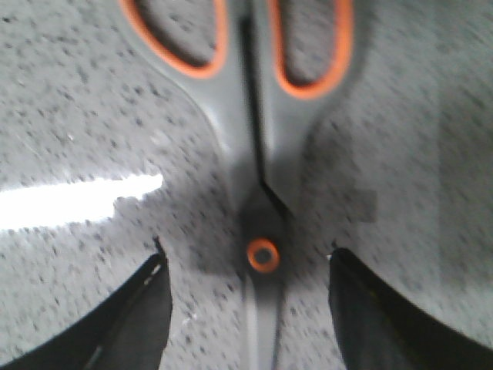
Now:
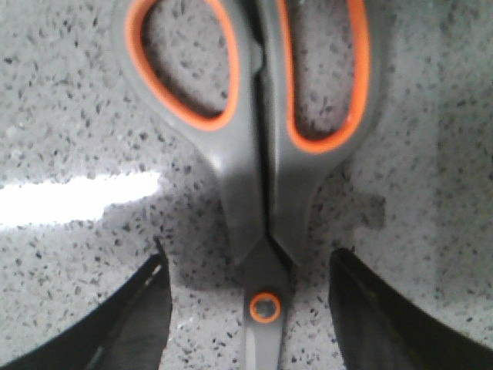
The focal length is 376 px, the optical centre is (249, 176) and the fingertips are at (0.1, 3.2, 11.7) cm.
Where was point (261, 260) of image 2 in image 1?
[257, 208]
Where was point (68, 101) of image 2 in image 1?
[65, 57]
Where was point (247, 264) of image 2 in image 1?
[244, 213]
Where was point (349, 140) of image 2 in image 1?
[335, 85]
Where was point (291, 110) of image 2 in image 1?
[278, 55]
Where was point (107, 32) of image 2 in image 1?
out of view
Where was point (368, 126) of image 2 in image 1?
[353, 71]
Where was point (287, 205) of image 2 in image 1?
[279, 153]
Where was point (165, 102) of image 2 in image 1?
[156, 51]
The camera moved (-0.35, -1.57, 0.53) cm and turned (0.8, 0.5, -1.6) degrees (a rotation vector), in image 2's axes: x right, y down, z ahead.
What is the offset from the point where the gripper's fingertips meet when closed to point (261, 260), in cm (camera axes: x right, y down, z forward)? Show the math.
Match in image 1: (257, 208)
Lens distortion: small
Corrected for the turn = (257, 208) rotated by (-0.8, -0.5, 1.6) degrees = (253, 213)
Disparity in y = 213 − 260 = -47 px
Pixels from centre = 213 − 176 = 37 px
Depth = (focal length × move down − pixels from centre × move ahead) ÷ disparity = (376 × (-1.57) − 37 × 0.53) ÷ (-47) = (-590.32 − 19.61) ÷ (-47) = -609.93 ÷ (-47) = 13.0 cm
Right of the camera = (x − centre x) × depth ÷ focal length = (261 − 249) × 13.0 ÷ 376 = 0.4 cm
Down from the camera = (y − centre y) × depth ÷ focal length = (260 − 176) × 13.0 ÷ 376 = 2.9 cm
From the fingertips = (right, down, depth) − fingertips = (0.4, 2.9, 13.0) − (0.1, 3.2, 11.7) = (0.3, -0.3, 1.3) cm
If I closed now, would that point be between the fingertips? maybe
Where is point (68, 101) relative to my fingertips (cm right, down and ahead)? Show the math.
Match in image 1: (65, 57)
Lens distortion: small
Corrected for the turn = (65, 57) rotated by (-0.8, -0.5, 1.6) degrees = (65, 57)
Disparity in y = 57 − 101 = -44 px
Pixels from centre = 57 − 176 = -119 px
Depth = (focal length × move down − pixels from centre × move ahead) ÷ disparity = (376 × (-1.57) − (-119) × 0.53) ÷ (-44) = (-590.32 − (-63.07)) ÷ (-44) = -527.25 ÷ (-44) = 12.0 cm
Right of the camera = (x − centre x) × depth ÷ focal length = (68 − 249) × 12.0 ÷ 376 = -5.8 cm
Down from the camera = (y − centre y) × depth ÷ focal length = (101 − 176) × 12.0 ÷ 376 = -2.4 cm
From the fingertips = (right, down, depth) − fingertips = (-5.8, -2.4, 12.0) − (0.1, 3.2, 11.7) = (-5.9, -5.6, 0.3) cm
If I closed now, would that point be between the fingertips? no
